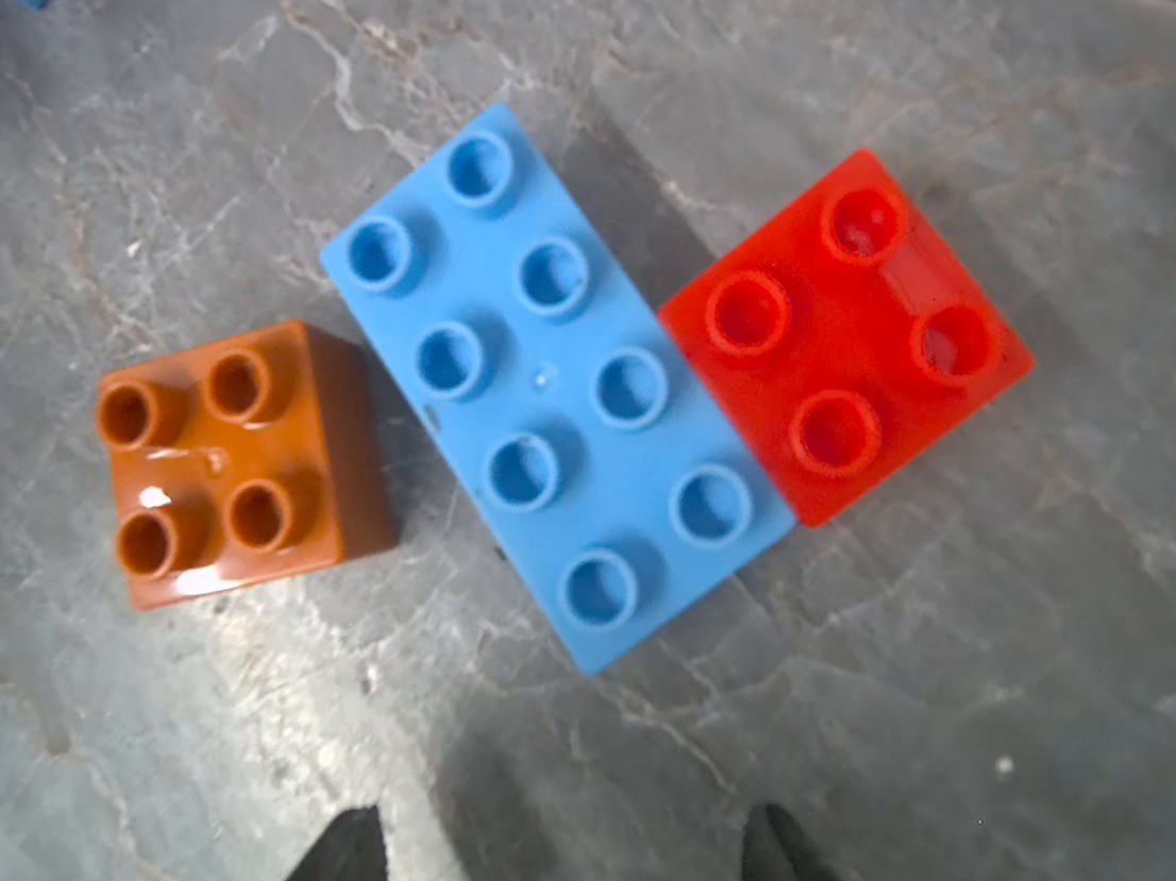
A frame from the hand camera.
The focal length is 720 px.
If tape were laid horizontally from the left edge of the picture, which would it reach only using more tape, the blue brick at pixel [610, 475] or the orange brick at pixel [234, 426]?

The blue brick

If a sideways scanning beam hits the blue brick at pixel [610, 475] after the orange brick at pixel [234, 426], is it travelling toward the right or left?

Right

